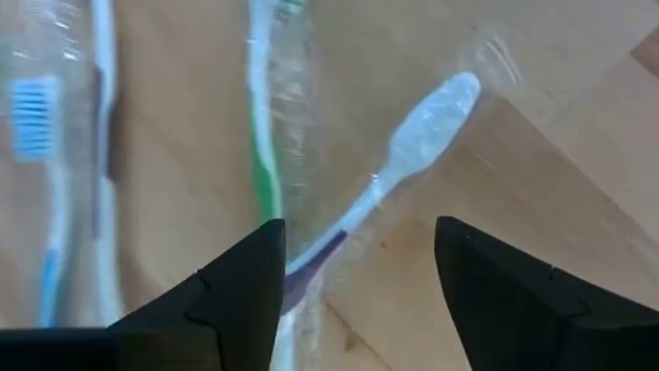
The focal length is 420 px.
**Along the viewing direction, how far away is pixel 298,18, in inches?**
Depth: 5.3 in.

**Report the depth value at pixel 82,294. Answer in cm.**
Pixel 82,294 sits about 17.5 cm away.

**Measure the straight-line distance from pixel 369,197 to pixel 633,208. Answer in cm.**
Around 7.9 cm, point to point.

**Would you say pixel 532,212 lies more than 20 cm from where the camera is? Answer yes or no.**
No.

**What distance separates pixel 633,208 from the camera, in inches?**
I'd estimate 4.9 in.

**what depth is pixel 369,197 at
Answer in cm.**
It's 13.7 cm away.

